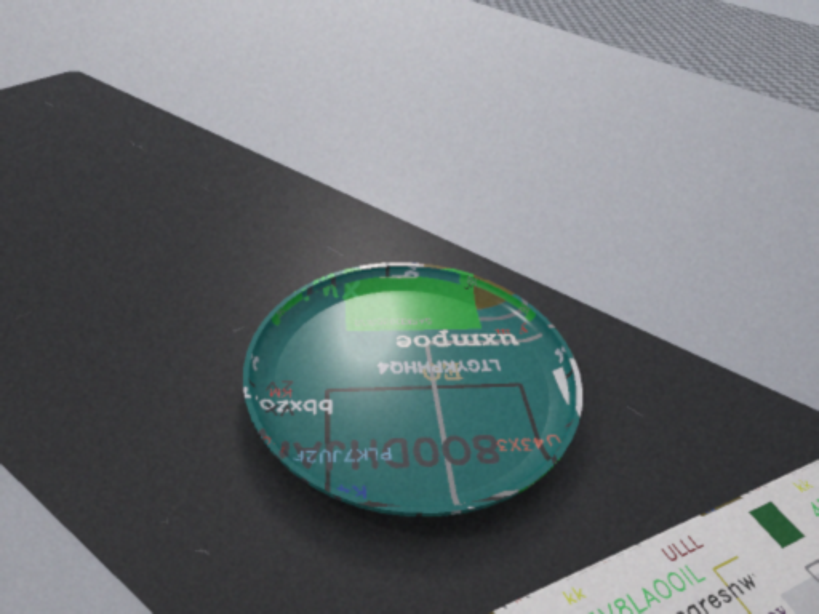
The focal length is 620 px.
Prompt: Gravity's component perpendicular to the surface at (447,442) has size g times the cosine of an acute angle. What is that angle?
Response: About 0°

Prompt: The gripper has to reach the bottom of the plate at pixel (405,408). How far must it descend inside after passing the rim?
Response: About 0.3 inches

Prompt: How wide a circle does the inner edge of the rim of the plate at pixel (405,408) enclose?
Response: About 5.1 inches

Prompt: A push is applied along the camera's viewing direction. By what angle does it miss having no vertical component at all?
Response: About 40°

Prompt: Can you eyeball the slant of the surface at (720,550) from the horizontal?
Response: About 0°

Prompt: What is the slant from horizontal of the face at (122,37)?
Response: About 0°

